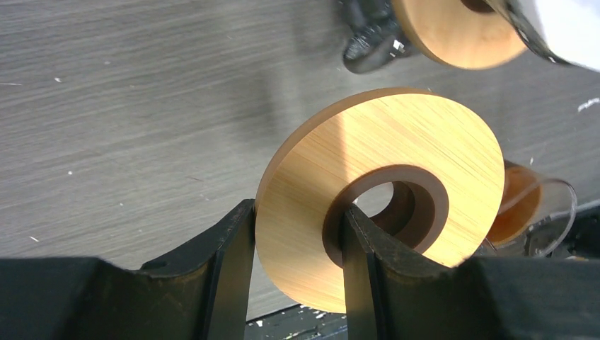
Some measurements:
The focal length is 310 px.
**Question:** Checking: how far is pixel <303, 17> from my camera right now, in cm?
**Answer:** 24.8

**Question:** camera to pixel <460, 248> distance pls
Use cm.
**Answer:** 15.8

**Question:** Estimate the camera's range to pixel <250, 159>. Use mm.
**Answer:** 280

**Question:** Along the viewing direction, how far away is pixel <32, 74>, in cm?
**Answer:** 21.6

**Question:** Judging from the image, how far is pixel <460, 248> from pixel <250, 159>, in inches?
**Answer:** 7.3

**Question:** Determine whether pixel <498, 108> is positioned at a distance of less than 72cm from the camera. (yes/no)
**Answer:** Yes

